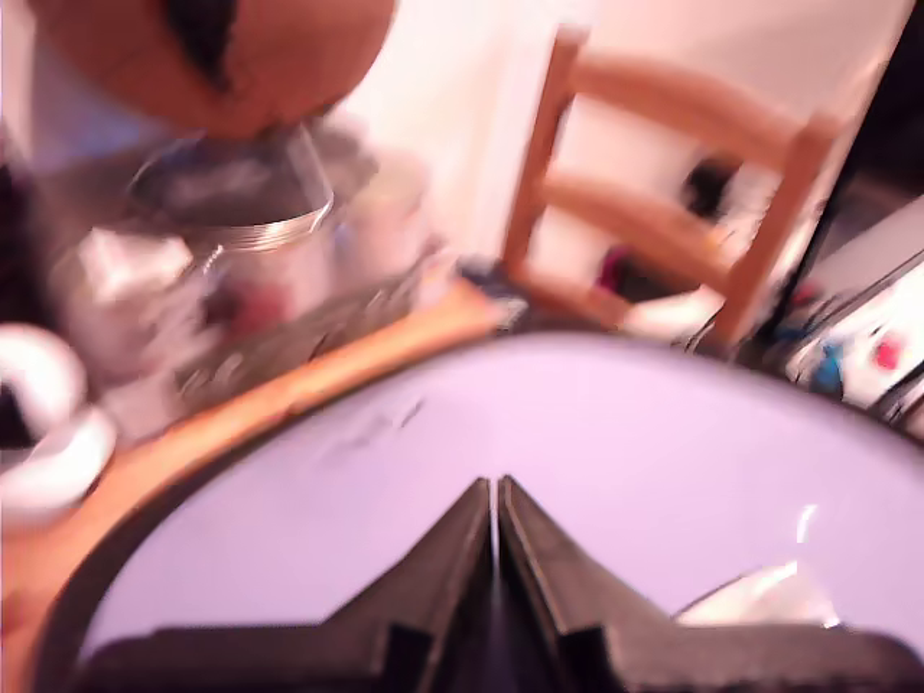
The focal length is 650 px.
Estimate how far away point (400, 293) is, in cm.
58.6
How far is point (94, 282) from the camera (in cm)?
41.7
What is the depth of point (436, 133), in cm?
77.9
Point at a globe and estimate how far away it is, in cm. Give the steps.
Position in the image: (225, 68)
Edges: (78, 69), (367, 69)
Apparent size = 367 − 78 = 289 px
Real size ≈ 17.2 cm
Distance = focal length × real size ÷ apparent size = 650 × 17.2 ÷ 289 = 38.7 cm
